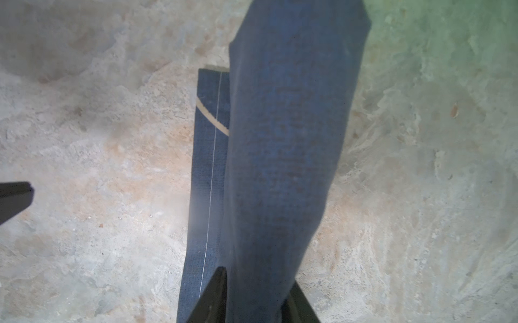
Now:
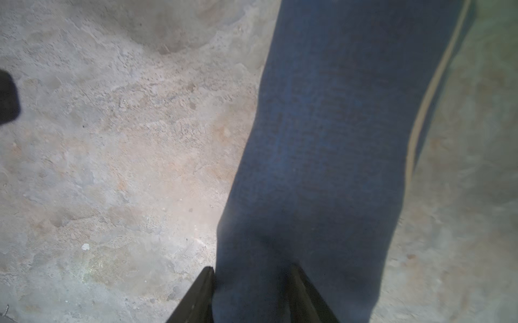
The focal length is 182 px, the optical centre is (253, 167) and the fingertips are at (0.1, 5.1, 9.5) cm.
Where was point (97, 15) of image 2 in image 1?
out of view
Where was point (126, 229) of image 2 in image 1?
[38, 257]
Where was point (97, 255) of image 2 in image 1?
[12, 290]
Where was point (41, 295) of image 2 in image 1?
out of view
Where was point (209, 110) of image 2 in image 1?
[100, 130]
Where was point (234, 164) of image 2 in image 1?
[133, 176]
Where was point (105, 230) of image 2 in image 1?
[16, 262]
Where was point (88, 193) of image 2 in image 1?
out of view
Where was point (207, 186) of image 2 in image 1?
[112, 200]
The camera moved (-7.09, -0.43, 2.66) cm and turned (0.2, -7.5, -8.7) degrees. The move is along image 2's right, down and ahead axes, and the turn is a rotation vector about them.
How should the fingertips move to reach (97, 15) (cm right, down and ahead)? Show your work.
Match in image 1: out of view, so can't triangulate
Depth by eye ~ 15.3 cm
Right of the camera ~ -13.1 cm
Down from the camera ~ -12.0 cm
Offset = (right, down, depth) - fingertips = (-13.1, -12.0, 15.3) - (0.1, 5.1, 9.5) = (-13.2, -17.1, 5.8) cm
Between the fingers? no
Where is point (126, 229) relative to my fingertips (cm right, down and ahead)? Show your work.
Match in image 1: (38, 257)
Lens distortion: small
Corrected for the turn = (38, 257) rotated by (-0.2, 7.5, 8.7) degrees = (78, 218)
Disparity in x = 78 - 126 = -48 px
Pixels from centre = 78 - 253 = -175 px
Depth = (focal length * move right - pixels from centre * move ahead) / disparity = (182 * (-7.09) - (-175) * 2.66) / (-48) = (-1290.38 - (-465.5)) / (-48) = -824.88 / (-48) = 17.2 cm
Right of the camera ~ -12.0 cm
Down from the camera ~ 5.5 cm
Offset = (right, down, depth) - fingertips = (-12.0, 5.5, 17.2) - (0.1, 5.1, 9.5) = (-12.1, 0.4, 7.7) cm
Between the fingers? no
